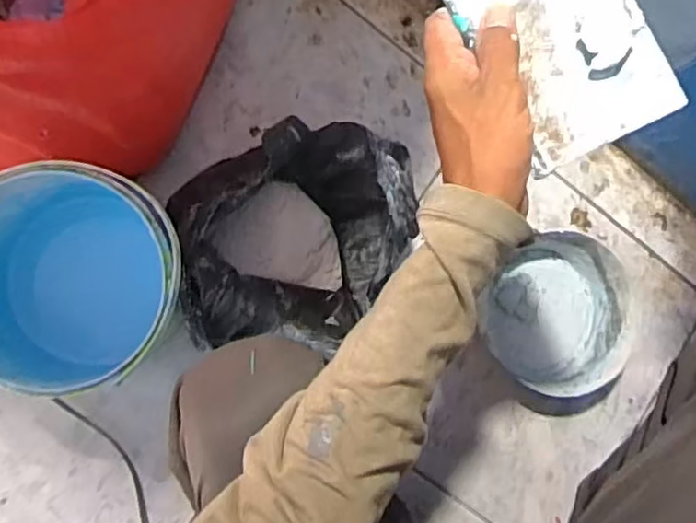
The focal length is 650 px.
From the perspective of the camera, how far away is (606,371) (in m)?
0.749

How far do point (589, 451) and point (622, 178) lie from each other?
35.1 cm

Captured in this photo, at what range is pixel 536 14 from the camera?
36.4cm

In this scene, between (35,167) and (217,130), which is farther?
(217,130)

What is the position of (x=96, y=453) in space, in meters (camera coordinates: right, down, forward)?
(-0.272, 0.208, 0.698)

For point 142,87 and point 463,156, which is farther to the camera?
point 142,87

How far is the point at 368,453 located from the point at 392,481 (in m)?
0.035

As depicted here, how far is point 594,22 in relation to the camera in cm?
35.4

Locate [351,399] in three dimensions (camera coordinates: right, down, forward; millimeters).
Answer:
(2, 73, 343)

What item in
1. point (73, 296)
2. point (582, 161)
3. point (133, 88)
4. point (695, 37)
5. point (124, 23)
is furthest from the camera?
point (582, 161)

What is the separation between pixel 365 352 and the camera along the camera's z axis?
34.8 centimetres

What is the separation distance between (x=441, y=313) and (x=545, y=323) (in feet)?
1.621

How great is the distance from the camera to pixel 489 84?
338mm

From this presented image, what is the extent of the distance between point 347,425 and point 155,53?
0.329 m

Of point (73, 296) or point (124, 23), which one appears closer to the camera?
point (124, 23)

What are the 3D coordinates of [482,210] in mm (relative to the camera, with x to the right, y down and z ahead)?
(69, -26, 332)

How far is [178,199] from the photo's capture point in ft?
2.271

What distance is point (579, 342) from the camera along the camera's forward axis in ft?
2.633

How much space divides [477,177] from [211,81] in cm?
48.5

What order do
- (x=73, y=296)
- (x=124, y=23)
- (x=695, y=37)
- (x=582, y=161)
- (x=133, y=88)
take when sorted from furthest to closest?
1. (x=582, y=161)
2. (x=73, y=296)
3. (x=695, y=37)
4. (x=133, y=88)
5. (x=124, y=23)

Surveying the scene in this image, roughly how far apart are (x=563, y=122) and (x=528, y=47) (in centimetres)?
4.7

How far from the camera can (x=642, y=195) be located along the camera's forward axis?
84.1 cm

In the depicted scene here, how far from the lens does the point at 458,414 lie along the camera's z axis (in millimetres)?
782
